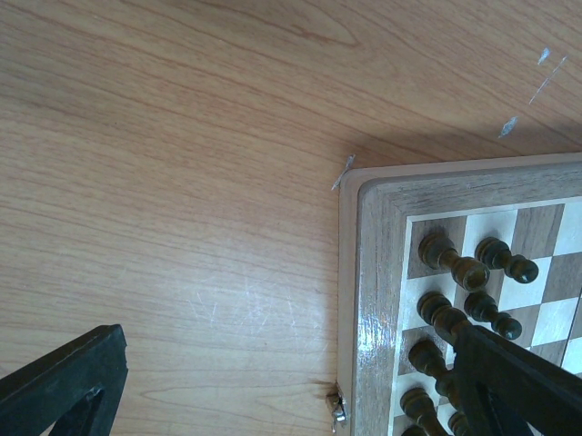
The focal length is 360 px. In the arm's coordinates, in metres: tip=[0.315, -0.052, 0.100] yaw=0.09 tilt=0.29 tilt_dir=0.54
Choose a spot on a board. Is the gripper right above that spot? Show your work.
Board: pixel (522, 202)
Where the gripper would land: (244, 238)
Offset right in the picture: about 0.137 m
Offset up in the picture: about 0.015 m
Picture right, in the arm's axes = (cos(yaw), sin(yaw)) = (cos(0.09), sin(0.09)) = (0.996, 0.090)
Picture up, in the arm's axes = (-sin(yaw), cos(yaw)) = (-0.090, 0.996)
Move = offset right * picture right + offset up * picture up = 0.137 * (0.996, 0.090) + 0.015 * (-0.090, 0.996) = (0.135, 0.027) m
Goal = tip + move = (0.315, -0.052) + (0.135, 0.027) = (0.450, -0.025) m
Length of the move = sqrt(0.135^2 + 0.027^2) = 0.138 m
Lined up (within 0.02 m)? 0.138 >= 0.02, so no
